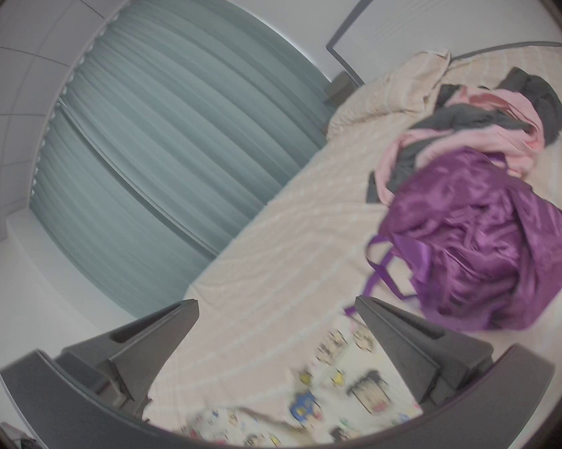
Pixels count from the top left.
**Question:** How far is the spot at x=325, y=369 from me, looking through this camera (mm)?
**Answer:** Around 197mm

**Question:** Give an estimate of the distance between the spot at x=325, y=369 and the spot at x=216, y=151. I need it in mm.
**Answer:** Around 1333mm

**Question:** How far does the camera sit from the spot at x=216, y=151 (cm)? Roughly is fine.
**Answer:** Around 116cm

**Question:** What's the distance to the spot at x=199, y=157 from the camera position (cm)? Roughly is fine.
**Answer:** Around 116cm

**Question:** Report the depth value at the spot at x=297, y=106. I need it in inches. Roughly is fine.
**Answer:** Around 47in

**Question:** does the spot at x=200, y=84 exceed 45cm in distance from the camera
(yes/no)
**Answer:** Yes

